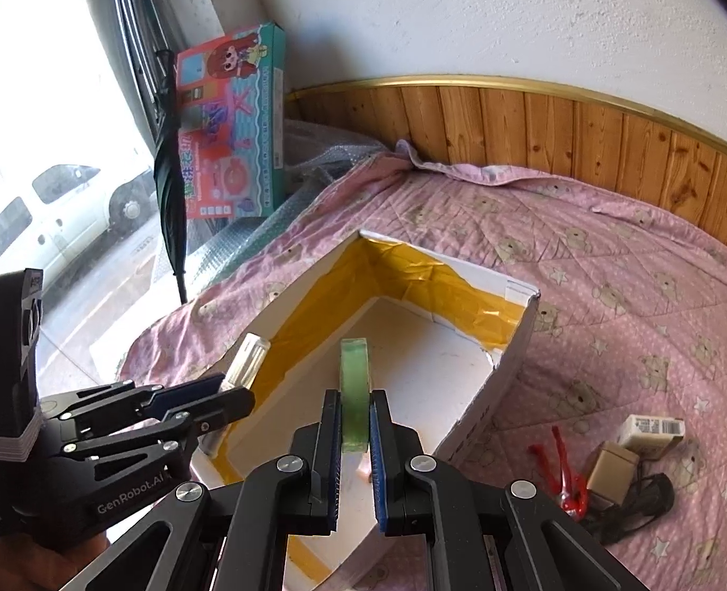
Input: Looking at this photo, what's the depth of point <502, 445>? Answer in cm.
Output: 28.7 centimeters
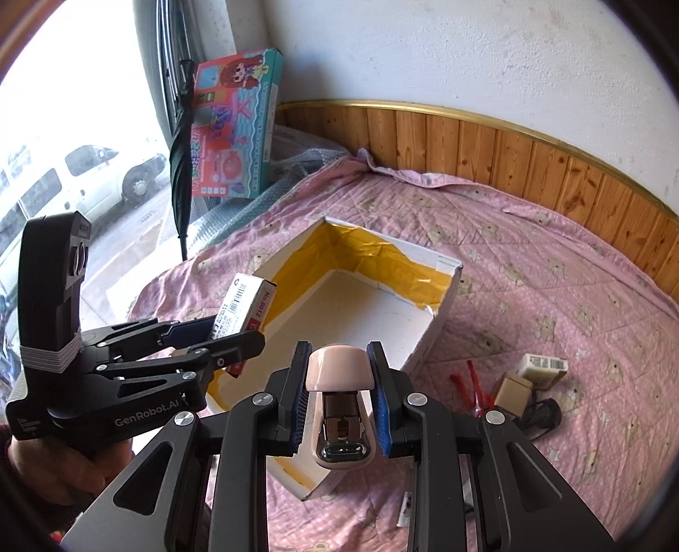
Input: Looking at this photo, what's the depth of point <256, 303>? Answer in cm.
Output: 17.0 centimeters
